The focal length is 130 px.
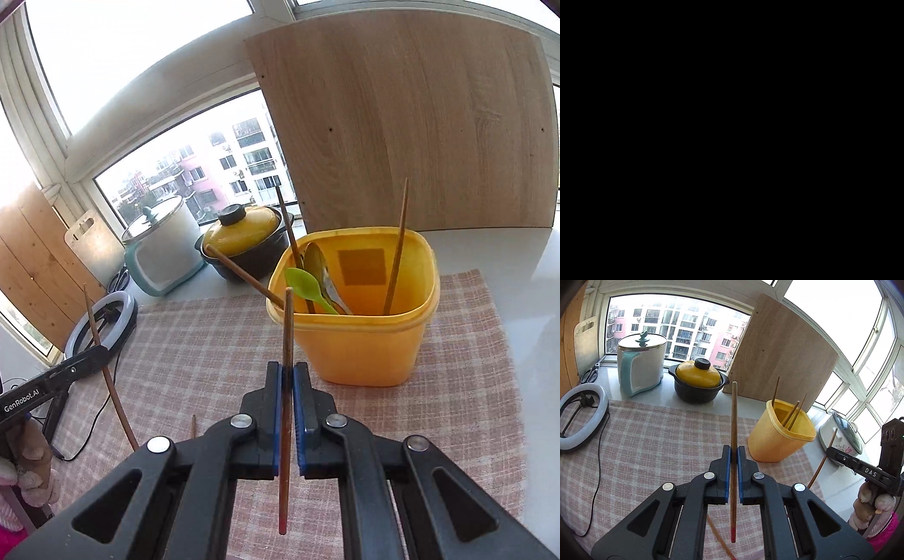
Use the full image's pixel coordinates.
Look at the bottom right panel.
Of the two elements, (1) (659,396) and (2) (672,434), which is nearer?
(2) (672,434)

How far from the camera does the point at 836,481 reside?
0.40 metres

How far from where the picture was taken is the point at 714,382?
38.5 cm

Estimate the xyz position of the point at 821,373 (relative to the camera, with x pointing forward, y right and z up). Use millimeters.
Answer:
(561, 471, 229)

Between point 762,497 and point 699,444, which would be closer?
point 762,497

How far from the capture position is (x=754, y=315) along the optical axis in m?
0.35

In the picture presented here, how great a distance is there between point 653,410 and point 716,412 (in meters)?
0.20

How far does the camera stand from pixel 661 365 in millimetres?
366

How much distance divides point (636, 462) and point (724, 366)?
525 millimetres

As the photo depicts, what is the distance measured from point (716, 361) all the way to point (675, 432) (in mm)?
390

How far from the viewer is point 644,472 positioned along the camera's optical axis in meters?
0.21

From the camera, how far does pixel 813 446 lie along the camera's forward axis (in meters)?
0.51

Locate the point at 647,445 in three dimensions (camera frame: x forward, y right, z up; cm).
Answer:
(25.4, -19.5, -6.7)

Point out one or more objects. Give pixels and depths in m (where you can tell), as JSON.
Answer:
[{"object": "yellow-lidded black pot", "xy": [698, 381], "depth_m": 0.355}, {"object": "leaning wooden board", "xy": [779, 360], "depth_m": 0.475}, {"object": "wooden chopstick", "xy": [733, 420]}, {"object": "ring light", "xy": [579, 418]}, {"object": "checked cloth", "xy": [657, 442], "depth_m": 0.270}]

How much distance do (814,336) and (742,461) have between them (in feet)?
2.02

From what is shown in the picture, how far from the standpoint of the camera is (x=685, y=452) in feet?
0.94

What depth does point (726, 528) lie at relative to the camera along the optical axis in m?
0.19

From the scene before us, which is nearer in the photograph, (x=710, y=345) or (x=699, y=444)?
(x=699, y=444)
